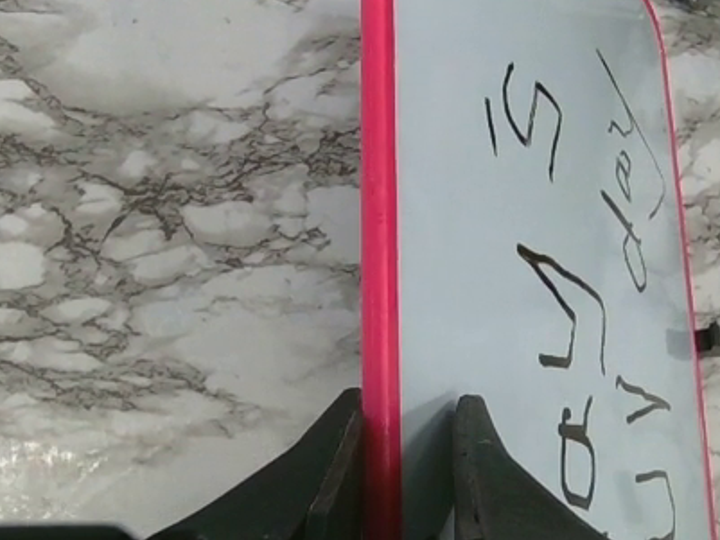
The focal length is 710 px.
the spot at pixel (532, 361) further from lens than the spot at pixel (11, 29)
(A) No
(B) Yes
A

Of the spot at pixel (688, 79) and the spot at pixel (88, 309), which has the smaller depth?
(A) the spot at pixel (88, 309)
(B) the spot at pixel (688, 79)
A

So how far is the spot at pixel (88, 309) from the spot at pixel (38, 214)?
(A) 4.7 cm
(B) 2.6 cm
(C) 1.5 cm
(D) 0.8 cm
A

Depth estimate for the spot at pixel (108, 386), please.
(A) 31.1 cm
(B) 56.6 cm
A

